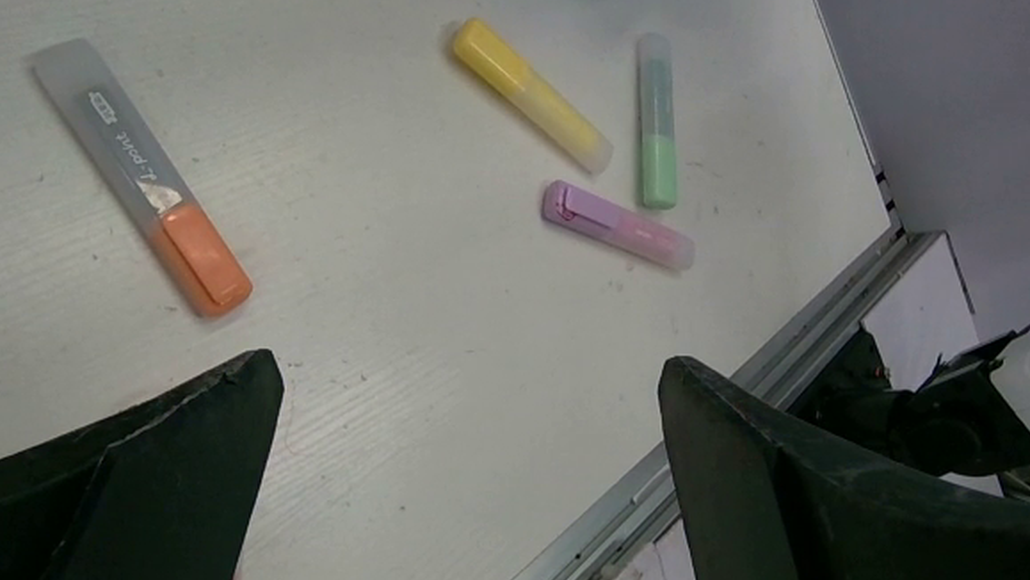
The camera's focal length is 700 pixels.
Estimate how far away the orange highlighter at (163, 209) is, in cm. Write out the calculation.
Actual size ~ 12.0 cm
Endpoints: (56, 47), (230, 309)
Size in pixels = sqrt((230 - 56)**2 + (309 - 47)**2) = 315 px
Distance = focal length * actual size / size in pixels = 700 * 12.0 / 315 = 26.7 cm
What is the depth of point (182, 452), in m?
0.106
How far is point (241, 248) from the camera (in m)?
0.304
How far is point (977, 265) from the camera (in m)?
0.682
